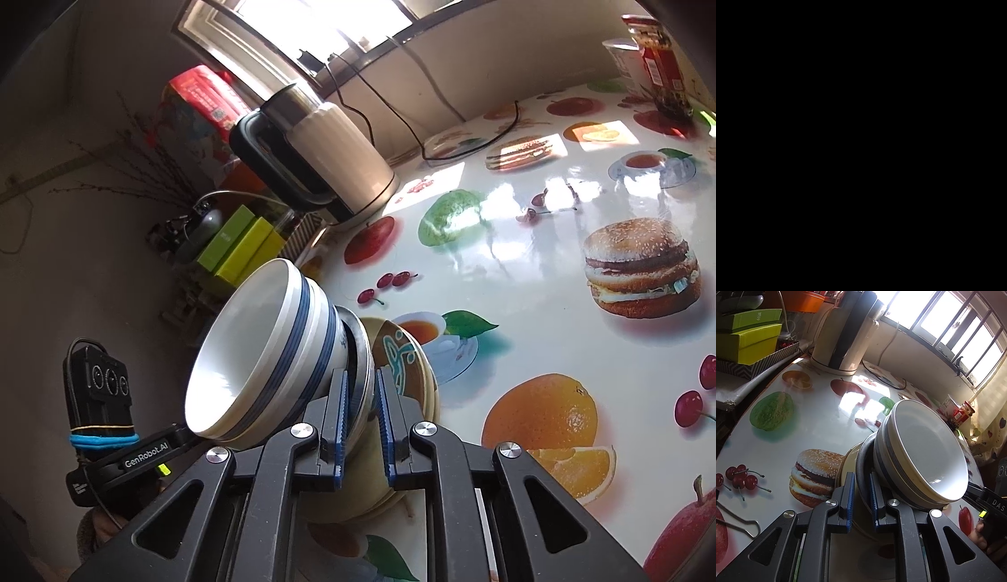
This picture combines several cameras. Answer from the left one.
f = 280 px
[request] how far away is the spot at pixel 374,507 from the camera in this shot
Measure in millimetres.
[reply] 116
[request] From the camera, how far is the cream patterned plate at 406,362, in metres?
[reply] 0.152
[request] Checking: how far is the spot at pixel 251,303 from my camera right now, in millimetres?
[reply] 180
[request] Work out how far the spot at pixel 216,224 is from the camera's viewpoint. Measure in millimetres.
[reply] 504
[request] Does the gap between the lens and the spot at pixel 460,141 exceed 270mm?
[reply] Yes
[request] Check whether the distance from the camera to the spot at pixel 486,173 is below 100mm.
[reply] No
